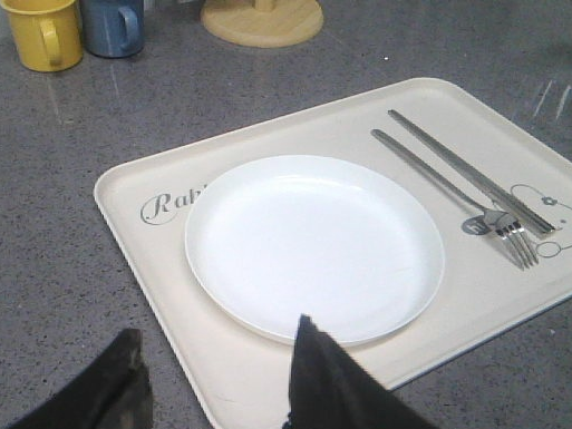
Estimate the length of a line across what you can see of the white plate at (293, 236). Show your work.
Actual size ≈ 18.3 cm
Opposite edges: (185, 246), (442, 251)
Apparent size = √((442 - 185)² + (251 - 246)²) = 257 px
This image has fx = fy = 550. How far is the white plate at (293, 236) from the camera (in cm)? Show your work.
Distance = focal length × actual size / apparent size = 550 × 18.3 / 257 = 39.2 cm
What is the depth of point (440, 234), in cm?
42.2
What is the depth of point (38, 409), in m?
0.084
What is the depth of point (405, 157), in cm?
48.5
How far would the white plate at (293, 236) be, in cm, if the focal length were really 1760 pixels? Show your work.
Distance = focal length × actual size / apparent size = 1760 × 18.3 / 257 = 125.3 cm
